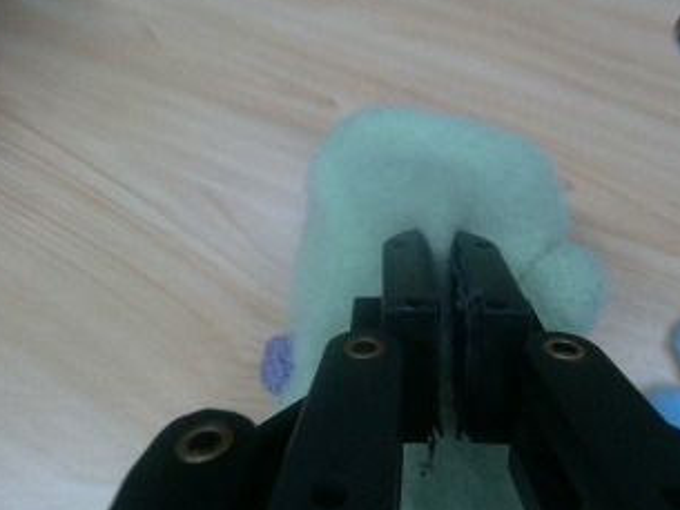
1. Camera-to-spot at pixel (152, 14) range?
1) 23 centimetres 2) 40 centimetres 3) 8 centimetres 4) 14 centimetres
1)
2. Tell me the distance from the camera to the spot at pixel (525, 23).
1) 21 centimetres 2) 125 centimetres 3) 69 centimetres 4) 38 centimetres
1)
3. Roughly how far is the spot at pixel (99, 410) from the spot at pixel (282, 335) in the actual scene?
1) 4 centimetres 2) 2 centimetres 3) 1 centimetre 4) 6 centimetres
4)
